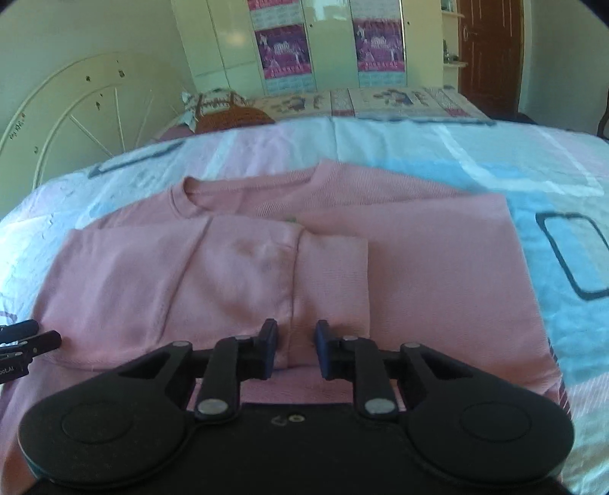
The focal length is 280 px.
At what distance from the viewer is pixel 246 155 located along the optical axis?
14.41 inches

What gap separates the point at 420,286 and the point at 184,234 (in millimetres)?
211

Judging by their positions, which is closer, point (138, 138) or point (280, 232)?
point (280, 232)

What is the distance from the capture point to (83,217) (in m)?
0.350

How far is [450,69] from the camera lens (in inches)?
76.93

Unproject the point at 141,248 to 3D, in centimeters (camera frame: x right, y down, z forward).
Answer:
(-16.0, -1.2, 25.7)

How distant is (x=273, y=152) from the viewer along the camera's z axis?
0.355 meters

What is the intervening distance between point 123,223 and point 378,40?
229.4 centimetres

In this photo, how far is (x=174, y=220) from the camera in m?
0.281

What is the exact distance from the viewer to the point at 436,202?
0.233 metres

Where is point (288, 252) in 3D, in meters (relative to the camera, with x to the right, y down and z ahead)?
(-0.008, -0.006, 0.206)

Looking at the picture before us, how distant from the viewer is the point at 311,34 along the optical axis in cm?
166.2

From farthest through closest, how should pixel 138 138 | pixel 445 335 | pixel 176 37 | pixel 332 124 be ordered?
1. pixel 176 37
2. pixel 138 138
3. pixel 332 124
4. pixel 445 335

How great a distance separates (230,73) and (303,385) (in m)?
2.444

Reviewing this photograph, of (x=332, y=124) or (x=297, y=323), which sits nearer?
(x=297, y=323)

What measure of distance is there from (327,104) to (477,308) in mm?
1474

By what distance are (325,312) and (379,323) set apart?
0.116ft

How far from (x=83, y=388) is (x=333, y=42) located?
2.396m

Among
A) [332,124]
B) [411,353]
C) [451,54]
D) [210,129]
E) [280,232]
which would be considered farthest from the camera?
[451,54]

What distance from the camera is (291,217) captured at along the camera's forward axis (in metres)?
0.251

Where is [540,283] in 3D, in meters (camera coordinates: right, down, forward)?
(0.193, 0.018, 0.164)

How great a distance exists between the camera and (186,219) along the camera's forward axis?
278mm

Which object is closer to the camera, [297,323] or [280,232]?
[297,323]
